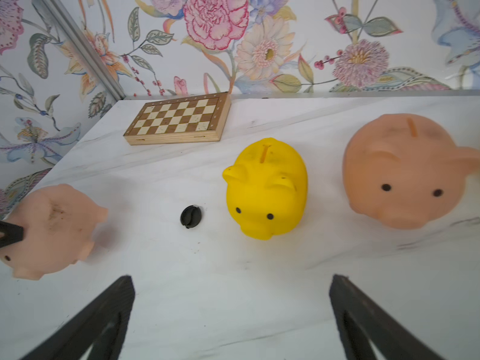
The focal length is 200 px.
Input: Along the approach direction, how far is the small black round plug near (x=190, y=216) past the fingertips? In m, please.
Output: Around 0.201 meters.
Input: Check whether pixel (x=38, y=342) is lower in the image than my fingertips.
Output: Yes.
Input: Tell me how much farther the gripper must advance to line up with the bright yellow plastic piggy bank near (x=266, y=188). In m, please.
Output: Around 0.120 meters.
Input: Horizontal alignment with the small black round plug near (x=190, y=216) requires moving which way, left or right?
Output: Left.
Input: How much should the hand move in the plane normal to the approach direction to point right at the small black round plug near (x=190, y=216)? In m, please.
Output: 0.066 meters to the left, then 0.116 meters down.
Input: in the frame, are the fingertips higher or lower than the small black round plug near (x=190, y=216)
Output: Lower.
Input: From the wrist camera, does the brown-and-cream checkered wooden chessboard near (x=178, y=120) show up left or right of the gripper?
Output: Left.
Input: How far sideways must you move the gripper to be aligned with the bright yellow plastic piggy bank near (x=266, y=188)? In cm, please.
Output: 3.7 centimeters to the right.
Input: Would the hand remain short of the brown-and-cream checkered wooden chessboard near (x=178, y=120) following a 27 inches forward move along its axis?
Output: No.
